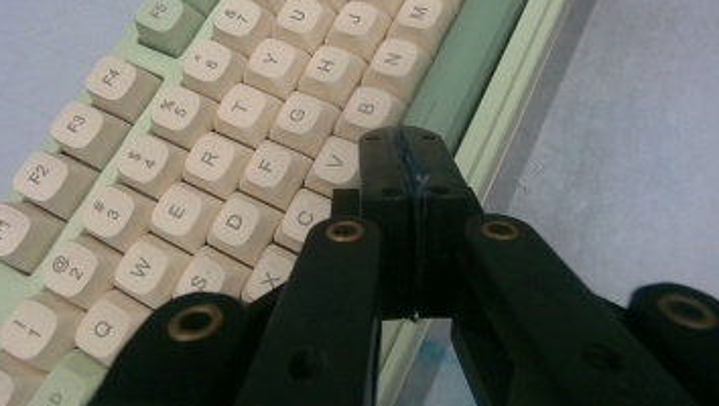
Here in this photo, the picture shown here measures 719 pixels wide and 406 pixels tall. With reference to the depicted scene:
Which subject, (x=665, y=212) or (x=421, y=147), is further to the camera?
(x=665, y=212)

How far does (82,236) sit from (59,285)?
16 millimetres

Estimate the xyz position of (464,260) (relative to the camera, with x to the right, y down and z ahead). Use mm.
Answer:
(19, 10, 78)

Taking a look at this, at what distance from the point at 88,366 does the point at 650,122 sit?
0.610 feet

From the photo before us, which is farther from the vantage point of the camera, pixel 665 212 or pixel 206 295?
pixel 665 212

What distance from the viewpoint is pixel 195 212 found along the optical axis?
0.433 feet

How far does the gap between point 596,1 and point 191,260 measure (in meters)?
0.17

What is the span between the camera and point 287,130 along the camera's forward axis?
0.13 meters

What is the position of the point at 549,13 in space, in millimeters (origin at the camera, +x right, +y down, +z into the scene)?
(63, -63, 141)

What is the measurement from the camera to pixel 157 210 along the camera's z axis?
0.13 metres

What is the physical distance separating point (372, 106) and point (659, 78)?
0.10m

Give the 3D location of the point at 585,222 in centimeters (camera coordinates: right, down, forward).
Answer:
(7.1, 0.6, 13.6)

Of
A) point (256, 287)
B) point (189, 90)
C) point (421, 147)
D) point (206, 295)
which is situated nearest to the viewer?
point (206, 295)

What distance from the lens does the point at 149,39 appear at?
157 millimetres

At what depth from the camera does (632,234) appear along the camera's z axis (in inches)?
5.18

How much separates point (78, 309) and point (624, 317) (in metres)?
0.14

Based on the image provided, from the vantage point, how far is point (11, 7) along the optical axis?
23.3 cm

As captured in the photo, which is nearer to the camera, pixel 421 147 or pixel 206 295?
pixel 206 295

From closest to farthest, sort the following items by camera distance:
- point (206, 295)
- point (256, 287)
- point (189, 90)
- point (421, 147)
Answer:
point (206, 295) < point (421, 147) < point (256, 287) < point (189, 90)

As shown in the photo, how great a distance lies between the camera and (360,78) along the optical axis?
0.14 metres

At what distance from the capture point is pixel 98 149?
14.4cm

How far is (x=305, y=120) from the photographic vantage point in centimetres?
13.4
